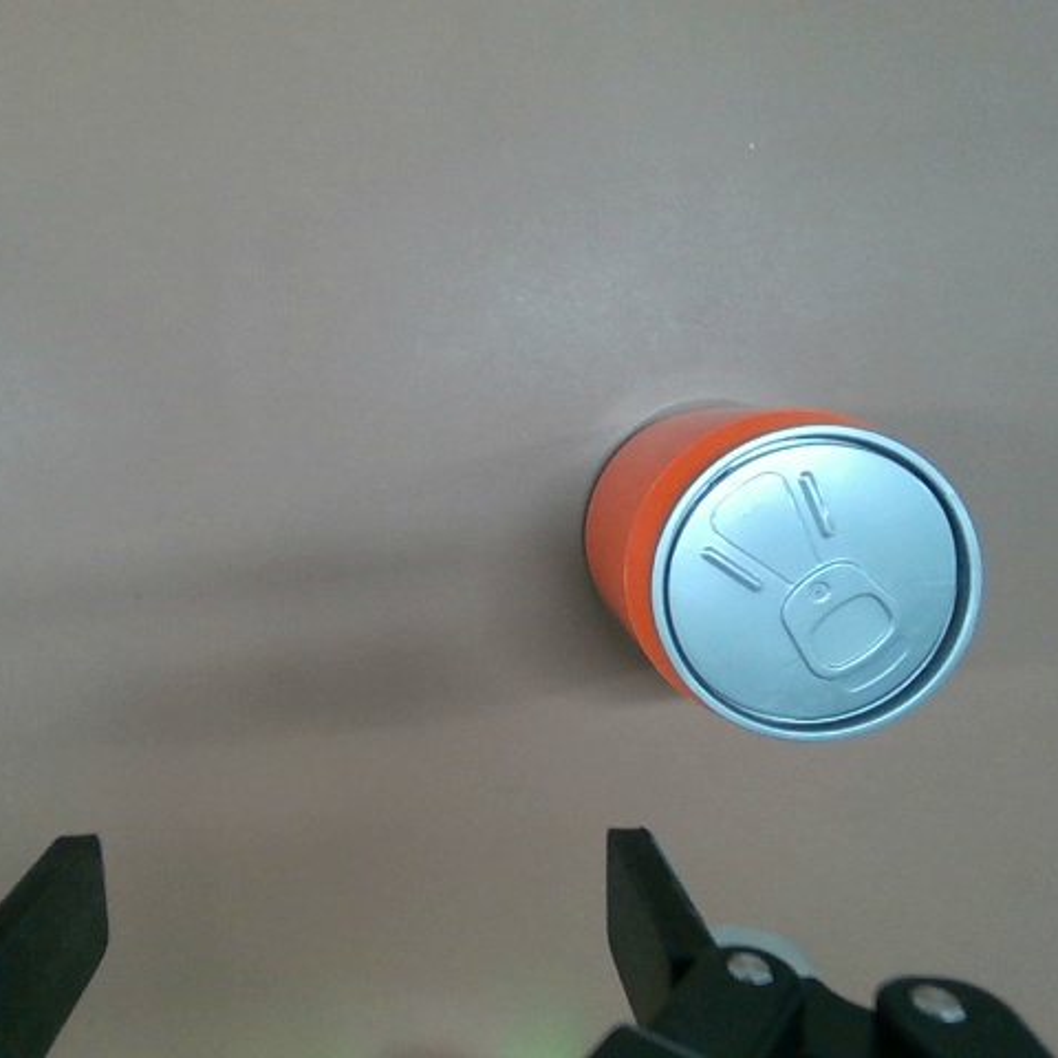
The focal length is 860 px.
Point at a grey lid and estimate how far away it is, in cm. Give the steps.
Pixel: (816, 571)
Opposite edges: (653, 581), (979, 581)
Span in pixels = 979 − 653 = 326 px
Actual span ≈ 16.3 cm
Depth = focal length × actual span / span in pixels = 860 × 16.3 / 326 = 43.0 cm
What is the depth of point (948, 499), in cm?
42.3
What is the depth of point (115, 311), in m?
0.65
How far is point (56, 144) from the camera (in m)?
0.64
